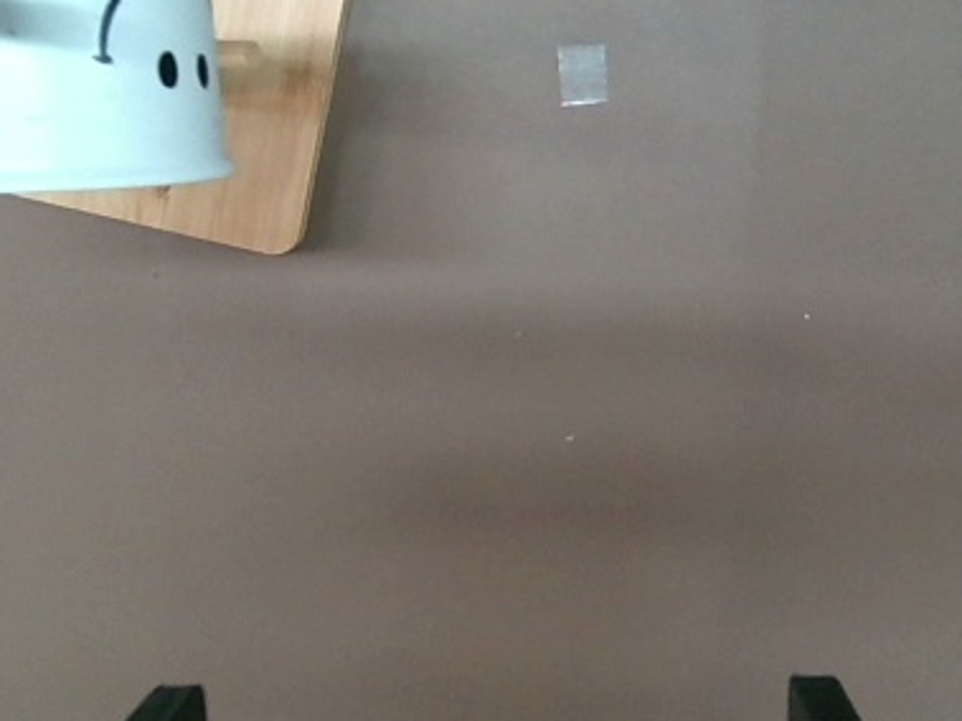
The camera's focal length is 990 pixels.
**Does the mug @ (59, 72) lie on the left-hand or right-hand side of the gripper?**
Left, that's it.

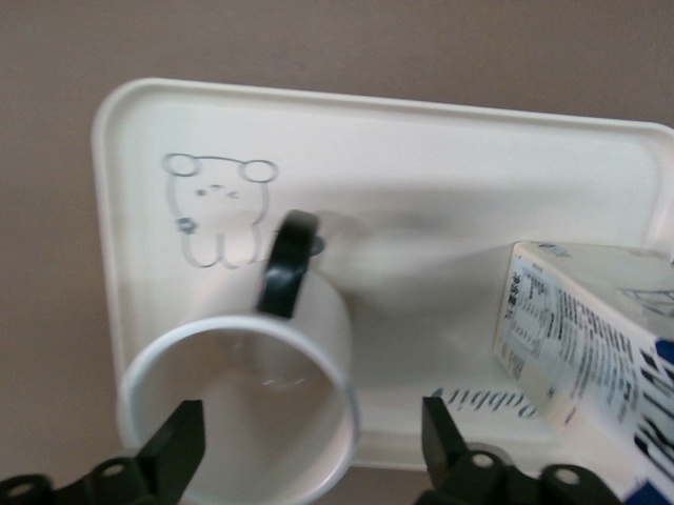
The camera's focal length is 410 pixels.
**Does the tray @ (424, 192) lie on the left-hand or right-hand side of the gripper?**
Right, that's it.

